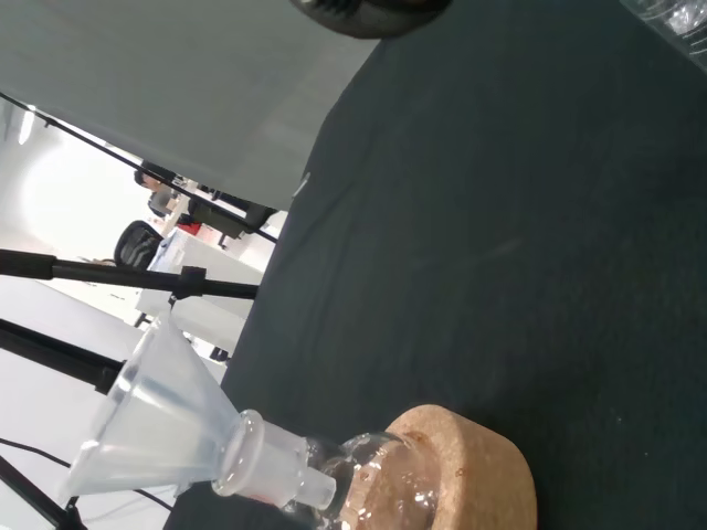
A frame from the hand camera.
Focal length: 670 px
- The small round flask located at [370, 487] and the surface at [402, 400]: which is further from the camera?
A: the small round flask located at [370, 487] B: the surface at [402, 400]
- B
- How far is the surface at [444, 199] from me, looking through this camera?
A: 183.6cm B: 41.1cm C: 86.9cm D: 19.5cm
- B
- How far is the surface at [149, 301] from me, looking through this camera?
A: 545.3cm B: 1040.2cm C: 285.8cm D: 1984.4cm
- C
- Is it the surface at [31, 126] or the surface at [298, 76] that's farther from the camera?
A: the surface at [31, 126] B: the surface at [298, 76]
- A
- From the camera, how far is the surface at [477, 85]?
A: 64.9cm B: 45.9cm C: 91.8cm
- B
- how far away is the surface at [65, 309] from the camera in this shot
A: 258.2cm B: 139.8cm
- A
